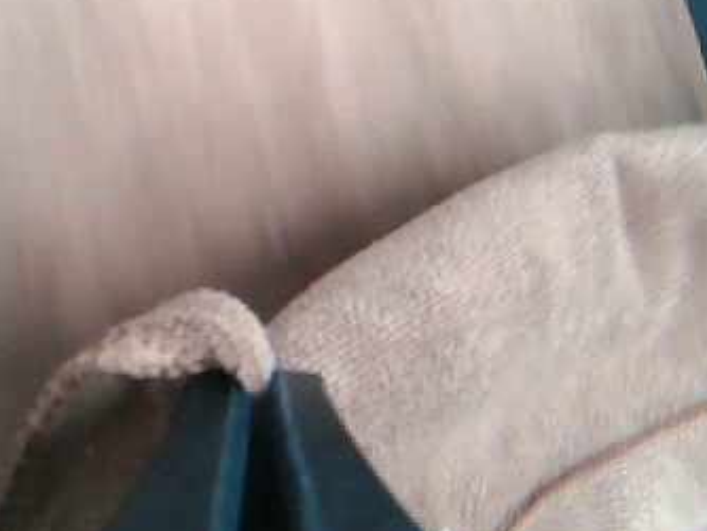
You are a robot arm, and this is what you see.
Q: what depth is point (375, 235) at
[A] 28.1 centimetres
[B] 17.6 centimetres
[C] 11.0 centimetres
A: [A] 28.1 centimetres
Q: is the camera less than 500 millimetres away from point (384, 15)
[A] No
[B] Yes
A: [B] Yes
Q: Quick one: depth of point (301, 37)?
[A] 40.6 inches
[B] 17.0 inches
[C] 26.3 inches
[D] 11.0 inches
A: [D] 11.0 inches
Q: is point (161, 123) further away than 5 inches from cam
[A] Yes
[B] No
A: [A] Yes
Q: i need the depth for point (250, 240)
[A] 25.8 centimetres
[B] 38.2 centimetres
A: [A] 25.8 centimetres
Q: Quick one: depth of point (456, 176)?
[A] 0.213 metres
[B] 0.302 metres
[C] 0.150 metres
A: [B] 0.302 metres
